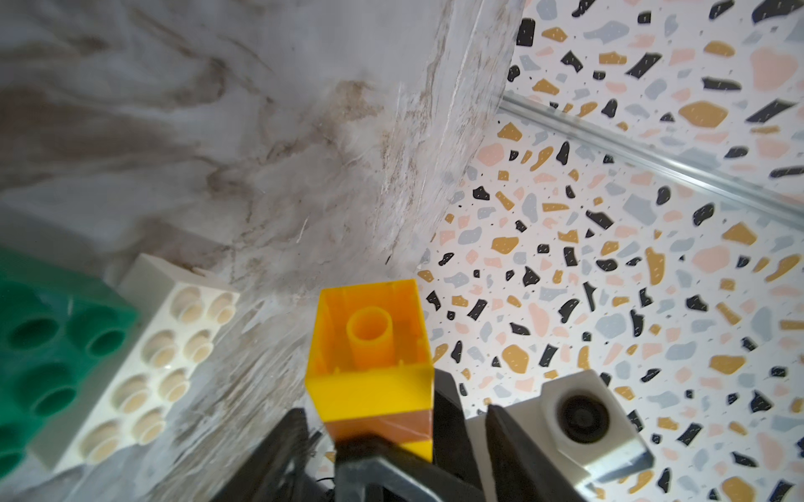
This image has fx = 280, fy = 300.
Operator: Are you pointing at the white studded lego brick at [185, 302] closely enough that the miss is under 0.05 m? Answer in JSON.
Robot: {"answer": false}
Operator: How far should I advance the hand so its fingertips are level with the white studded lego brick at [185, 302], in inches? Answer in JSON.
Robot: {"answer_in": 0.7}
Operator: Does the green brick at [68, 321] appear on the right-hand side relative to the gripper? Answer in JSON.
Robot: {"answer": false}
